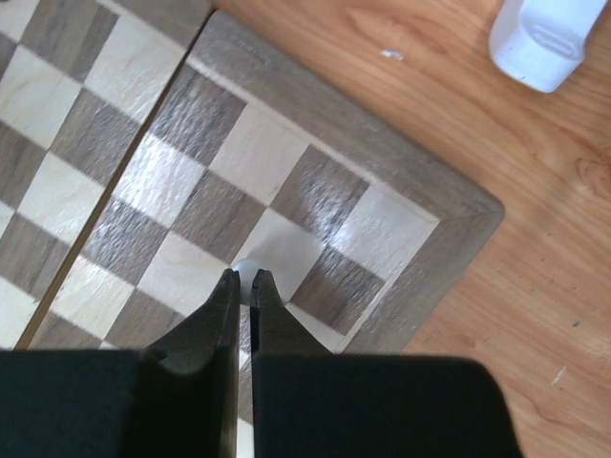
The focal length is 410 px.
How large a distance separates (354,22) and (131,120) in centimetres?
10.4

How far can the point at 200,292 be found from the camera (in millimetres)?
175

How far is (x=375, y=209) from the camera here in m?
0.171

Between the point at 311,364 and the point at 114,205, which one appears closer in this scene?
the point at 311,364

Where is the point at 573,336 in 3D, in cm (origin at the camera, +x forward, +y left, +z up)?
(21.6, -13.2, -5.3)

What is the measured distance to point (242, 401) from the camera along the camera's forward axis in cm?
4.7

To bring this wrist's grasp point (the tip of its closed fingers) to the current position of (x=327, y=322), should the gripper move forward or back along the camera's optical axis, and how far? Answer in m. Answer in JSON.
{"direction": "forward", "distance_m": 0.033}

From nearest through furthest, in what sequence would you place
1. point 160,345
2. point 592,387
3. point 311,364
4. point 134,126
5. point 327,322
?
point 311,364
point 160,345
point 134,126
point 327,322
point 592,387

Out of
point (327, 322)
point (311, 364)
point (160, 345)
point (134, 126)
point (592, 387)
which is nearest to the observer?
point (311, 364)

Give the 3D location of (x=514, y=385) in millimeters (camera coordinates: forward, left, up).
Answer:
(220, -106, -80)

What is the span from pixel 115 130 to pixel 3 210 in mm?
62

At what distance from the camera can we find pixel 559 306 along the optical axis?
21.2 centimetres

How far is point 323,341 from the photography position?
0.183 m

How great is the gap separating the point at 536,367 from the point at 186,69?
0.718 ft

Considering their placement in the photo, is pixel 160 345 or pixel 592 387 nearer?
pixel 160 345

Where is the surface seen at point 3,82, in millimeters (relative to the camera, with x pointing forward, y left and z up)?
(152, 121, 59)

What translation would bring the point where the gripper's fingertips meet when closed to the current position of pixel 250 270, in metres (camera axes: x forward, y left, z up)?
(0.025, 0.003, 0.001)

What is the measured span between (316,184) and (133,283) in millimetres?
90

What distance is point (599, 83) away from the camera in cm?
19.1

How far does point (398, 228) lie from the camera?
174 mm

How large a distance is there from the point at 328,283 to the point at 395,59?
102 mm

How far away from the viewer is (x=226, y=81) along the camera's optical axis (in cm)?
15.7

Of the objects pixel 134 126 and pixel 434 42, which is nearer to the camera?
pixel 134 126

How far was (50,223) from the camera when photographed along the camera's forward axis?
0.165 metres

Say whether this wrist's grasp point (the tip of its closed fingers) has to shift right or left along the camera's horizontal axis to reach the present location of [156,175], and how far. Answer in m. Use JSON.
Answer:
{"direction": "left", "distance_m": 0.041}

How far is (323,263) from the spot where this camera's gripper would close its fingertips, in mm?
39

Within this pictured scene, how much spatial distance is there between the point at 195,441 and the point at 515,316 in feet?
0.645
